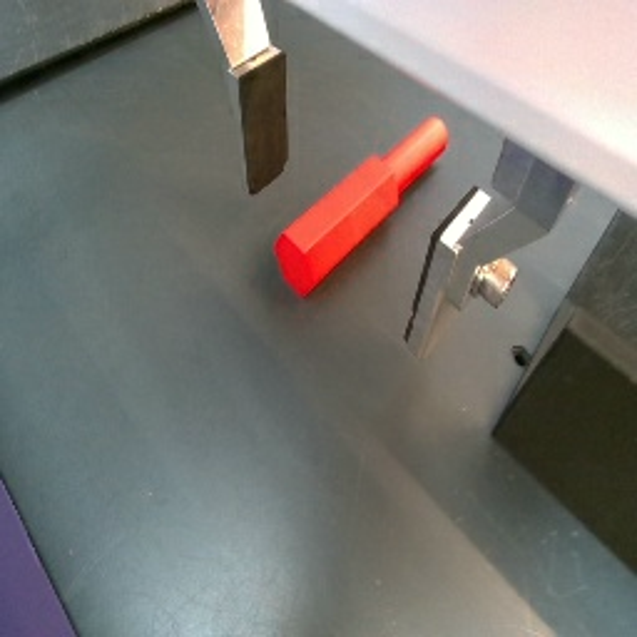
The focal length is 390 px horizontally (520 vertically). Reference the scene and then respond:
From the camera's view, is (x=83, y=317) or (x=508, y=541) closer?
(x=508, y=541)

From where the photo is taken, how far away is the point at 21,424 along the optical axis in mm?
131

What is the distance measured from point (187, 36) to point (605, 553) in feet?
0.968

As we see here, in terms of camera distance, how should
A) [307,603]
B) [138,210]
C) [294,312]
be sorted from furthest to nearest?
[138,210] → [294,312] → [307,603]

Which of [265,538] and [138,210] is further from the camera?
[138,210]

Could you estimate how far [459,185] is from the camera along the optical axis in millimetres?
196

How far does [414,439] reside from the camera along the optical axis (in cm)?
13.3

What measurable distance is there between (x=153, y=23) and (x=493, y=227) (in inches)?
10.37

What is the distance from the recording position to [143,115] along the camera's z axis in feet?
0.702

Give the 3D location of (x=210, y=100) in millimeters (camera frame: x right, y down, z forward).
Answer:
(-58, -95, 223)

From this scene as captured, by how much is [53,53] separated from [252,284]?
0.576 feet

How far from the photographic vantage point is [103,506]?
0.393 feet

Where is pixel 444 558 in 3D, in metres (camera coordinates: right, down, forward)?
(0.040, 0.054, 0.116)

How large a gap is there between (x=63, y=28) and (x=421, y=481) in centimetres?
26.7

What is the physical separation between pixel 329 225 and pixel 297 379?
0.046m

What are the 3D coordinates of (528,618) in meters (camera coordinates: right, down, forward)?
(0.062, 0.063, 0.110)

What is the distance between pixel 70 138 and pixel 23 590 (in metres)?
0.175

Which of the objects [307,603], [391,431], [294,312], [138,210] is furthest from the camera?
[138,210]

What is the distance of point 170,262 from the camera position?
166 millimetres

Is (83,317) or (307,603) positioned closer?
(307,603)

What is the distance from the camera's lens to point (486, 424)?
0.448 feet

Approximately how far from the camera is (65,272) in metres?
0.162

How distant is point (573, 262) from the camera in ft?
0.572
